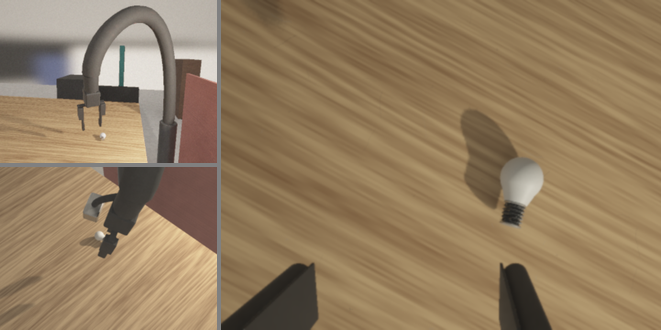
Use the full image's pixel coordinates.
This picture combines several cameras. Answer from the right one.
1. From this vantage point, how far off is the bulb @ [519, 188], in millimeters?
The depth is 166 mm.
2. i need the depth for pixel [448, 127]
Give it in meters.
Depth: 0.20 m.
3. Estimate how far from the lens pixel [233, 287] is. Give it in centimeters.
It's about 17 cm away.
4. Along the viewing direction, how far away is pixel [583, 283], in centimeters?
I'd say 18 cm.
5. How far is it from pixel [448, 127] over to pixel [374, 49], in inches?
Just about 3 in.
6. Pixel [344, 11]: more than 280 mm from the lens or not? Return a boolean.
false
